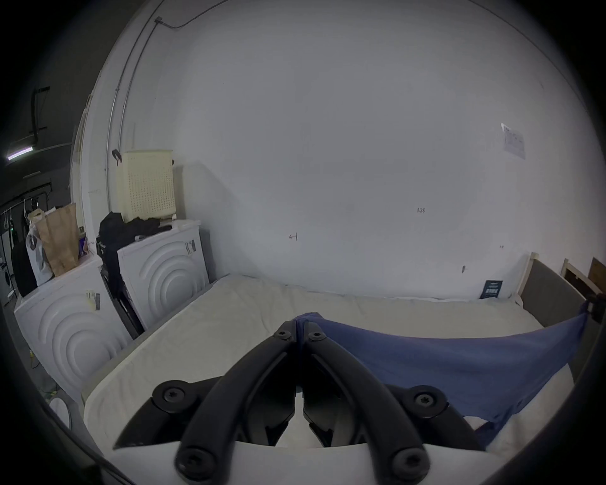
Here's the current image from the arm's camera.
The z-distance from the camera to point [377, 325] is 66.3cm.
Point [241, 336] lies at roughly 59.8cm from the camera.
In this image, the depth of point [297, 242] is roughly 99.8cm.
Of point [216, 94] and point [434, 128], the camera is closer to point [434, 128].
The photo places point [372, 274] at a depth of 91.9cm.
